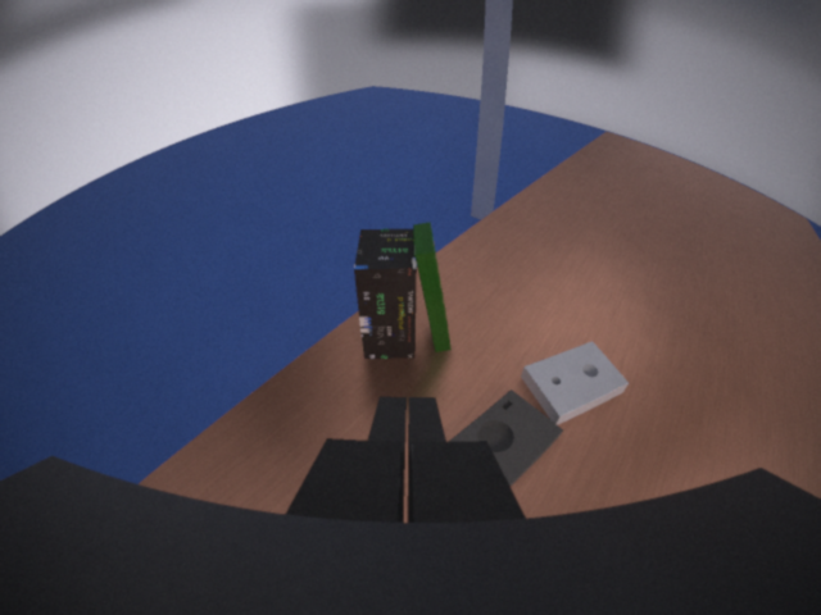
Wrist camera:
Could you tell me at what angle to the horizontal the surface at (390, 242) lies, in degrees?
0
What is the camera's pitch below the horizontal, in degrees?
41
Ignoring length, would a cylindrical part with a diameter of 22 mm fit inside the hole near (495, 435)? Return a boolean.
True
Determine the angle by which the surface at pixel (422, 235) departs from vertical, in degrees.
79
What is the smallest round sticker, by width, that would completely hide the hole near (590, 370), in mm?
17
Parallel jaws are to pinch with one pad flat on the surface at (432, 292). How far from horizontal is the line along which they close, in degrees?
0
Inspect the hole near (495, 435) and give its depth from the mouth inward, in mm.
8
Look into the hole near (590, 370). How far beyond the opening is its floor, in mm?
11
